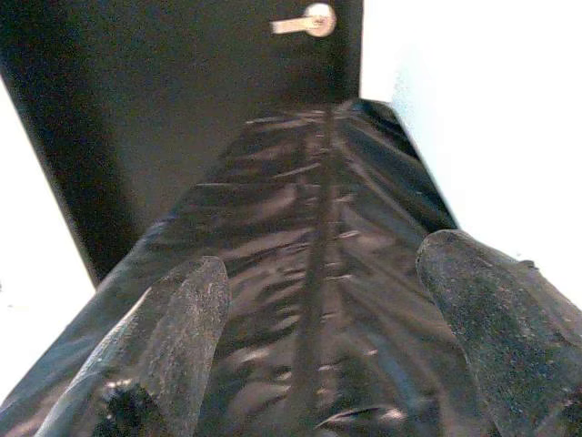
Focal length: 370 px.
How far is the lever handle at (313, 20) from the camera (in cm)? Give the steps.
Actual size ~ 12.3 cm
Edges: (279, 20), (336, 20)
Size in pixels = 336 - 279 = 57 px
Depth = focal length * actual size / size in pixels = 370 * 12.3 / 57 = 79.8 cm
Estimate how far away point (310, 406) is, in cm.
19.0
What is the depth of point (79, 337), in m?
0.22
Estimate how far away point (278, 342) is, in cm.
22.5
